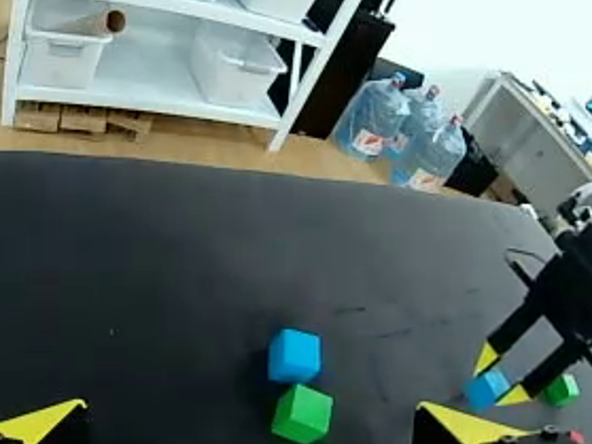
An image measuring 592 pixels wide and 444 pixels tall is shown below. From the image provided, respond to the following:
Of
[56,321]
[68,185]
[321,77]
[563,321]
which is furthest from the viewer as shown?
[321,77]

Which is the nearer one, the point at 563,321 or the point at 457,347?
the point at 563,321

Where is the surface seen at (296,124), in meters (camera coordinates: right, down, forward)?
(0.004, -0.469, 2.117)

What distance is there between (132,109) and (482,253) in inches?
56.61

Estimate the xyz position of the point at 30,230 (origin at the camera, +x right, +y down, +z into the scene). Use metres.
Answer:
(-0.208, 0.005, 0.308)

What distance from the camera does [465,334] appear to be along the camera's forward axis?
47.5 cm

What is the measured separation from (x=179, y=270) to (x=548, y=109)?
2.659 m

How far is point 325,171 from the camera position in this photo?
204.2cm

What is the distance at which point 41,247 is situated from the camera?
303mm

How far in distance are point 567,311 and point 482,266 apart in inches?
12.14

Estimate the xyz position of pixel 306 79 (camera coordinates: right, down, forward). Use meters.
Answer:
(0.051, -0.581, 1.767)

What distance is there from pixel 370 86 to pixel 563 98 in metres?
1.667

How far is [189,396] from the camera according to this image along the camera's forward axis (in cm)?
28.3

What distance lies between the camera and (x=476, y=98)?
2.759m

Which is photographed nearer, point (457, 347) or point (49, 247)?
point (49, 247)

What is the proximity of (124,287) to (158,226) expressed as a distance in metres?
0.075

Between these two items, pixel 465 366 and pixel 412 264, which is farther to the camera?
pixel 412 264

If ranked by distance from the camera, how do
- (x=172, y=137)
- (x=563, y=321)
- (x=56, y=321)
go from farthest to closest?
(x=172, y=137) > (x=563, y=321) > (x=56, y=321)

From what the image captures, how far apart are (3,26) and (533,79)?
329.9 cm

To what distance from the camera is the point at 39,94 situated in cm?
132.8

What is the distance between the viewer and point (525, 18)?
2362 mm

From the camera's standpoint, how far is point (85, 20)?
1261 millimetres

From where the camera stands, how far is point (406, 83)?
248.1 centimetres
